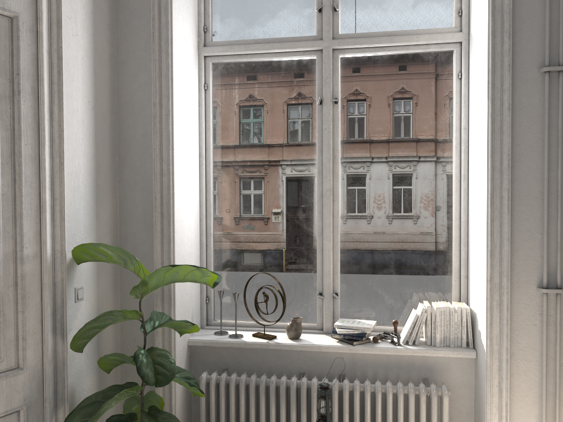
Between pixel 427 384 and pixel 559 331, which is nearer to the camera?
pixel 559 331

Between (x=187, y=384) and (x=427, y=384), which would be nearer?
(x=187, y=384)

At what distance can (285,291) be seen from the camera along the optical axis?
335cm

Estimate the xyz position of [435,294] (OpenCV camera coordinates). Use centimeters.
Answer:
(101, 52, 320)

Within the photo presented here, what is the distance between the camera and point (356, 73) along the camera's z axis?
10.6ft

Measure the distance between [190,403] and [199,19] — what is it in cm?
259

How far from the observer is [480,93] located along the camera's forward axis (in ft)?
9.14

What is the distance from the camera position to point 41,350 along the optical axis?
230 centimetres

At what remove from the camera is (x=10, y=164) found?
2.18 m

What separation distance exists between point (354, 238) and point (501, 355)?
1.12m

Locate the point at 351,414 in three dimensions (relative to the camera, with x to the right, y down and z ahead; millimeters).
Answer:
(438, 1252, 3068)

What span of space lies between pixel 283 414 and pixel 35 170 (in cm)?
195

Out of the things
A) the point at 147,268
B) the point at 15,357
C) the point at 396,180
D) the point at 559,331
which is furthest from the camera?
the point at 396,180

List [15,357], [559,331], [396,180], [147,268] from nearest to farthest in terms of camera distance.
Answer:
1. [15,357]
2. [559,331]
3. [147,268]
4. [396,180]

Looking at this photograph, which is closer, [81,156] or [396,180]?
[81,156]

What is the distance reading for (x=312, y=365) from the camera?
122 inches

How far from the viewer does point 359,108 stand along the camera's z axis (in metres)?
3.24

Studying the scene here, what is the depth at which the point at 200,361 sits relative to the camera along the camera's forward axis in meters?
3.22

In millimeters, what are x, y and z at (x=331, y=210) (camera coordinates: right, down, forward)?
(331, -33, 3245)

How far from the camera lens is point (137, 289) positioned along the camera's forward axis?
2.45 metres

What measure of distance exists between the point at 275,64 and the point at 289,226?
3.63ft

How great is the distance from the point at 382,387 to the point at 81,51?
8.34ft

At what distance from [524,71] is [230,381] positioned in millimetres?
2442
